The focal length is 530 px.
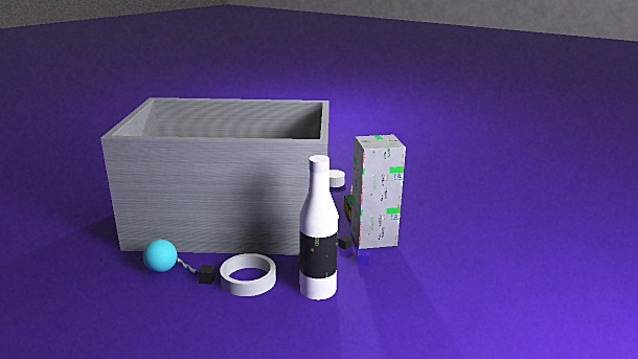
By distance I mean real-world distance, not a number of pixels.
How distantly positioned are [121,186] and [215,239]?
187 millimetres

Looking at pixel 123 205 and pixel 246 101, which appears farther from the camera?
pixel 246 101

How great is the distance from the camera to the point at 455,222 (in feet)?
3.56

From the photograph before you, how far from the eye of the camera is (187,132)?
3.727 ft

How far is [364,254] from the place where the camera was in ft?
3.04

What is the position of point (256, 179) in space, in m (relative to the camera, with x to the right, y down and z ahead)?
(-0.108, 0.000, 0.905)

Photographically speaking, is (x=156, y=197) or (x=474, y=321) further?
(x=156, y=197)

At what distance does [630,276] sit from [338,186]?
61.7 cm

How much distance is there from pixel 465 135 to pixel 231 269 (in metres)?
0.96

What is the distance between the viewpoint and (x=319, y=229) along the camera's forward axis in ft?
2.59

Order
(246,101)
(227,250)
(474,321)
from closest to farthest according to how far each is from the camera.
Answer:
(474,321), (227,250), (246,101)

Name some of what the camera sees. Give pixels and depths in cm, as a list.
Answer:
- ball [159,255]: 87.5 cm
- bottle [318,234]: 79.2 cm
- box [377,191]: 94.1 cm

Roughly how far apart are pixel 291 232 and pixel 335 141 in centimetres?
63.2

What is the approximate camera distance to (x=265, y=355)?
2.366ft

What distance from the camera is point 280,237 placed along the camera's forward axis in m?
0.95

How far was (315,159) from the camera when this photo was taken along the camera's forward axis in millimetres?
771

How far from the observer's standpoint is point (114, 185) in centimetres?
91.7

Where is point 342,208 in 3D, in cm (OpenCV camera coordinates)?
(5.0, 6.4, 113.8)
